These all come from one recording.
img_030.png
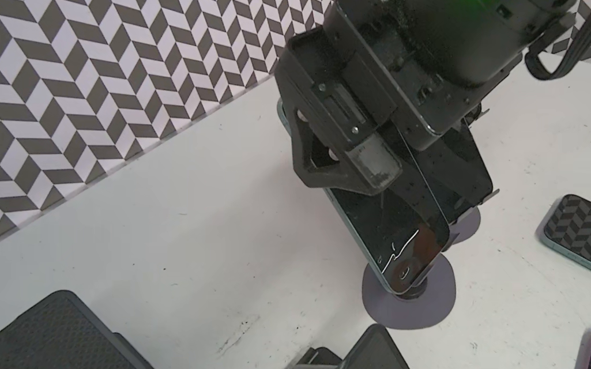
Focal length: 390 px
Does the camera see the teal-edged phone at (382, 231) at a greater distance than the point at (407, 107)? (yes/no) yes
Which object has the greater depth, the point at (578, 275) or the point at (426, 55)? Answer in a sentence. In terms of distance to the camera, between the point at (578, 275) and the point at (426, 55) the larger belongs to the point at (578, 275).
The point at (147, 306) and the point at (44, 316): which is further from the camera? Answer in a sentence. Of the point at (147, 306) and the point at (44, 316), the one farther from the camera is the point at (147, 306).
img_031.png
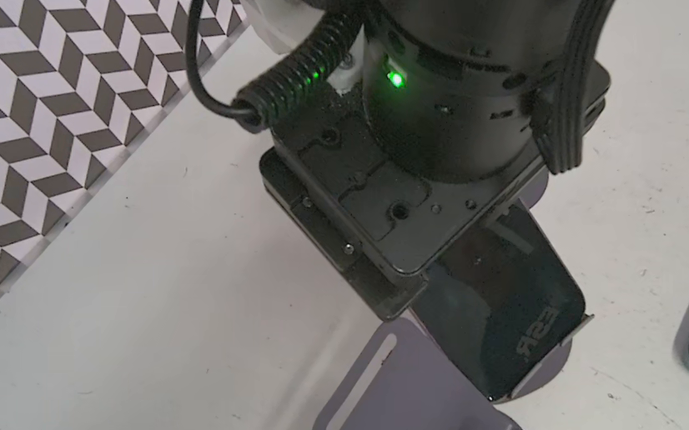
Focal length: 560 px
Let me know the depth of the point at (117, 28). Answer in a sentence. Measured from the camera, the point at (117, 28) is 0.529 m away.
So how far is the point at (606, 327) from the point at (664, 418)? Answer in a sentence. The estimated distance from the point at (664, 418) to the point at (606, 327) is 0.053 m.
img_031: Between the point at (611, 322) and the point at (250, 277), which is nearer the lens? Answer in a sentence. Depth-wise, of the point at (250, 277) and the point at (611, 322), the nearer is the point at (611, 322).
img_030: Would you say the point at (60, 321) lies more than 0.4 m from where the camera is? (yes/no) no
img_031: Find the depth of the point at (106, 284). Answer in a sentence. The picture puts the point at (106, 284) at a depth of 0.448 m.
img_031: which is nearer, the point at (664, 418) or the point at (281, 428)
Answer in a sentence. Checking the point at (664, 418) against the point at (281, 428), the one with less depth is the point at (664, 418).
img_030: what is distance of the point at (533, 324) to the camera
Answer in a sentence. The point at (533, 324) is at a depth of 0.274 m.
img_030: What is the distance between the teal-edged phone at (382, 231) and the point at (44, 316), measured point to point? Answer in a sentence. The teal-edged phone at (382, 231) and the point at (44, 316) are 0.202 m apart.
